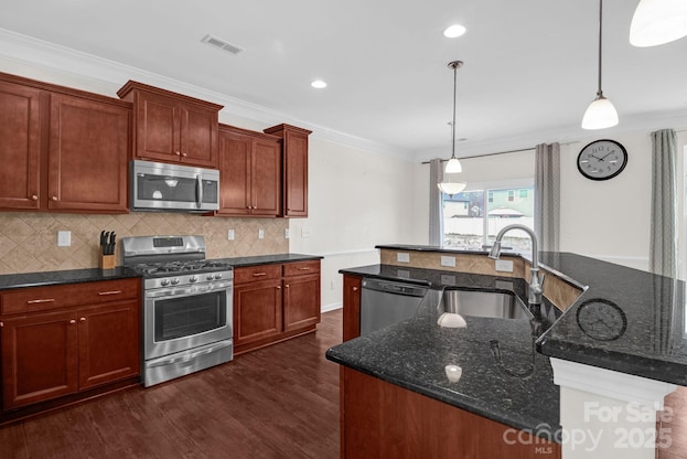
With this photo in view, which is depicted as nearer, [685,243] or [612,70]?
[612,70]

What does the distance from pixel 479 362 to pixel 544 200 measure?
5.05m

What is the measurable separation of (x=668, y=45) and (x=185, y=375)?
490cm

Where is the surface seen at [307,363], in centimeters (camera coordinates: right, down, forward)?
(-35, 130, 333)

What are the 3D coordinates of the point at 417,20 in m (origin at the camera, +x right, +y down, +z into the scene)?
(0.53, -1.51, 2.50)

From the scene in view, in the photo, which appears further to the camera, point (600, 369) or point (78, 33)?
point (78, 33)

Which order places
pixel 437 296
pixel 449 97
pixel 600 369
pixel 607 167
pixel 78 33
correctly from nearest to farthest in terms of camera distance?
pixel 600 369 < pixel 437 296 < pixel 78 33 < pixel 449 97 < pixel 607 167

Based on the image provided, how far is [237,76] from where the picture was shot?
3.46m

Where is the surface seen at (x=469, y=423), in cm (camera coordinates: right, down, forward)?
(32, 50, 88)

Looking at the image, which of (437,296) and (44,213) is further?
(44,213)

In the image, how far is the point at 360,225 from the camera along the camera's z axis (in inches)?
235

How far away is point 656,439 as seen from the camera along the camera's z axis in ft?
2.25

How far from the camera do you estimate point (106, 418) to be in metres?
2.40

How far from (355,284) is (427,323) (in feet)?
5.56

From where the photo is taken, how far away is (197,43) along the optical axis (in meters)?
2.83

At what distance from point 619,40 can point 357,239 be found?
4099 millimetres

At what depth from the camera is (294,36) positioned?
2725mm

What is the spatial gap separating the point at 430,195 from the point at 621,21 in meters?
4.32

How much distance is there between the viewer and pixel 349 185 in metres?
5.76

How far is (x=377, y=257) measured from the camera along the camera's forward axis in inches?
247

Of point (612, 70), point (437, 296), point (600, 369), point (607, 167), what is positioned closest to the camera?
point (600, 369)

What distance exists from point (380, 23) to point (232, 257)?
2913 mm

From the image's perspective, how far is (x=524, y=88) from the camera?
147 inches
